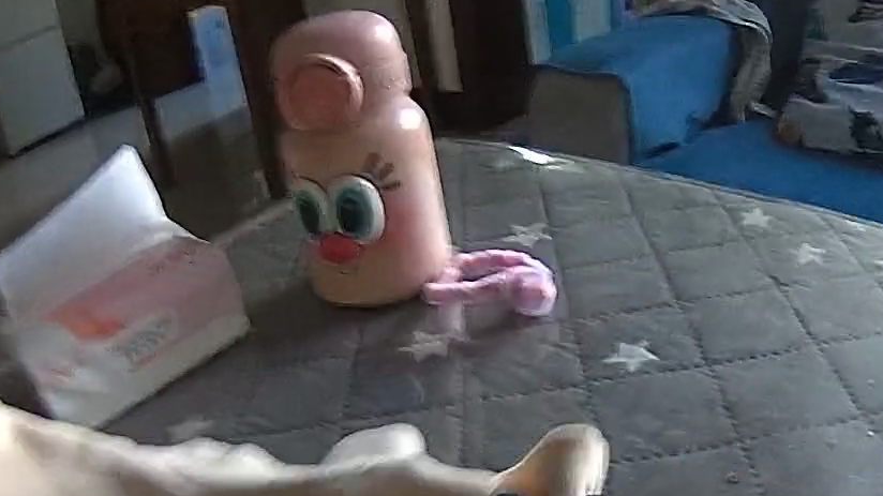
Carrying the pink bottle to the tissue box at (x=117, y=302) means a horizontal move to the left in the frame.
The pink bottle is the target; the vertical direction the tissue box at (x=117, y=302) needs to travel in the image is up.
